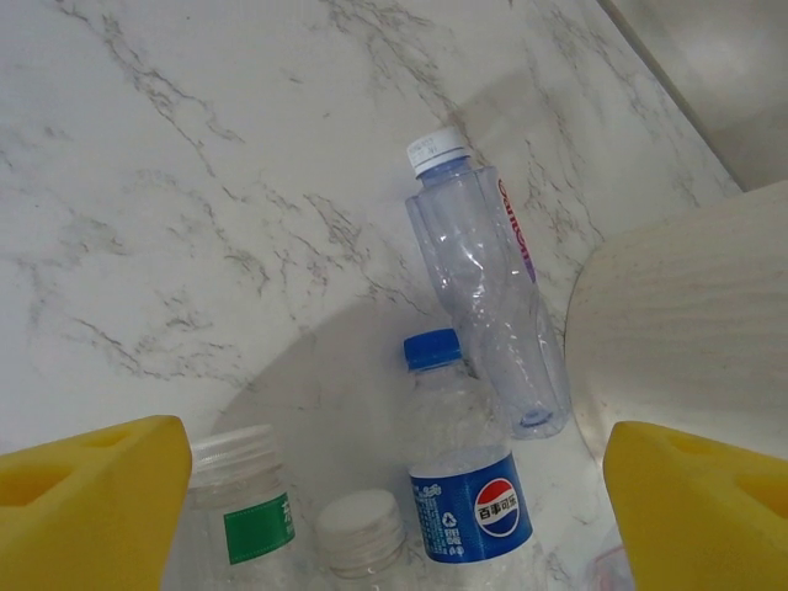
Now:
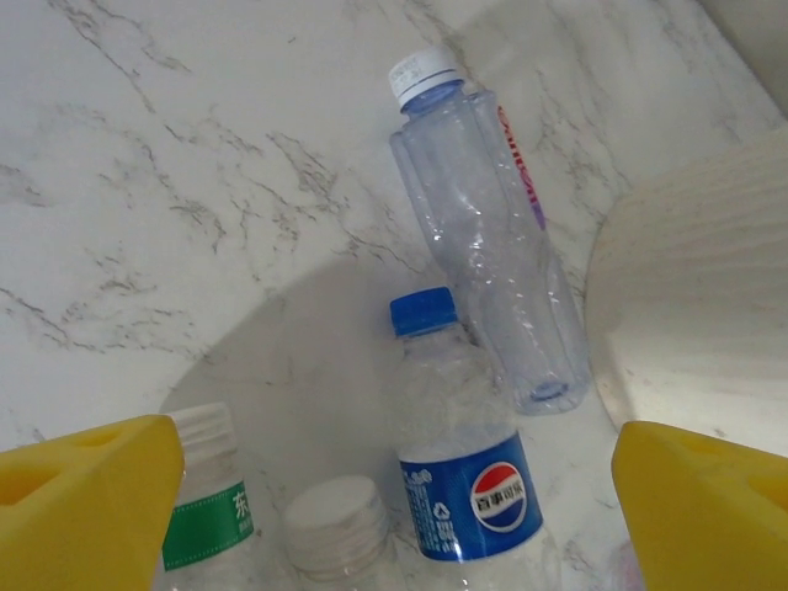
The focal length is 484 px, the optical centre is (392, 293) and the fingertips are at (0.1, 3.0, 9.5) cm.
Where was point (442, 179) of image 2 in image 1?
[452, 239]
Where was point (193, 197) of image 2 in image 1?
[243, 248]
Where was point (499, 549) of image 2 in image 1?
[496, 553]
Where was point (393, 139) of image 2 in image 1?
[408, 201]
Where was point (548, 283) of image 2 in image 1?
[537, 327]
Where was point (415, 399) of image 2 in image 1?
[426, 423]
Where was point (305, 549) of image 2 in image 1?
[336, 551]
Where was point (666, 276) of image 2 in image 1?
[634, 322]
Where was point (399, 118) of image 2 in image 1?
[414, 183]
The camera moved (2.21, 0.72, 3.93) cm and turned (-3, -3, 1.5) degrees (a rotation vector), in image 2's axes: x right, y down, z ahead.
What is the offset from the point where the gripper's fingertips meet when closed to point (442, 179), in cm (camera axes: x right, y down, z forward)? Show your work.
In image 1: (452, 239)
Lens distortion: small
Corrected for the turn = (452, 239) rotated by (3, 3, -1.5) degrees = (477, 211)
Shift in x = 477 − 442 = 35 px
Pixels from centre = 477 − 392 = 85 px
Depth = (focal length × move right − pixels from centre × move ahead) ÷ shift = (484 × 2.21 − 85 × 3.93) ÷ 35 = (1069.64 − 334.05) ÷ 35 = 735.59 ÷ 35 = 21.0 cm
Right of the camera = (x − centre x) × depth ÷ focal length = (442 − 392) × 21.0 ÷ 484 = 2.2 cm
Down from the camera = (y − centre y) × depth ÷ focal length = (179 − 293) × 21.0 ÷ 484 = -4.9 cm
From the fingertips = (right, down, depth) − fingertips = (2.2, -4.9, 21.0) − (0.1, 3.0, 9.5) = (2.1, -7.9, 11.5) cm
Would the fingertips close on that exact spot? no
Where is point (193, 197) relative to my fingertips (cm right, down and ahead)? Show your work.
In image 1: (243, 248)
Lens distortion: small
Corrected for the turn = (243, 248) rotated by (3, 3, -1.5) degrees = (268, 227)
Shift in x = 268 − 193 = 75 px
Pixels from centre = 268 − 392 = -124 px
Depth = (focal length × move right − pixels from centre × move ahead) ÷ shift = (484 × 2.21 − (-124) × 3.93) ÷ 75 = (1069.64 − (-487.32)) ÷ 75 = 1556.96 ÷ 75 = 20.8 cm
Right of the camera = (x − centre x) × depth ÷ focal length = (193 − 392) × 20.8 ÷ 484 = -8.6 cm
Down from the camera = (y − centre y) × depth ÷ focal length = (197 − 293) × 20.8 ÷ 484 = -4.1 cm
From the fingertips = (right, down, depth) − fingertips = (-8.6, -4.1, 20.8) − (0.1, 3.0, 9.5) = (-8.7, -7.1, 11.3) cm
Would the fingertips close on that exact spot? no
